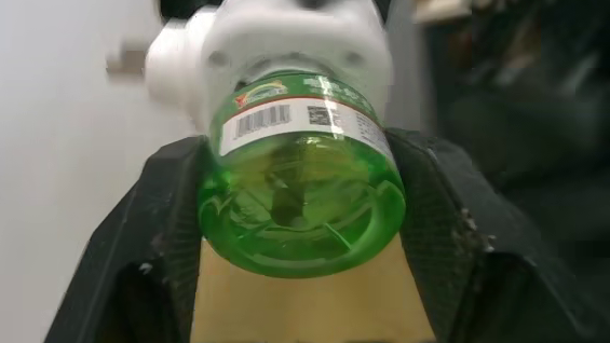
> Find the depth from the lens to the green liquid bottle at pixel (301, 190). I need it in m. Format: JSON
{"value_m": 0.085}
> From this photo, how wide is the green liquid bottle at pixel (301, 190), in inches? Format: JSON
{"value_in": 1.5}
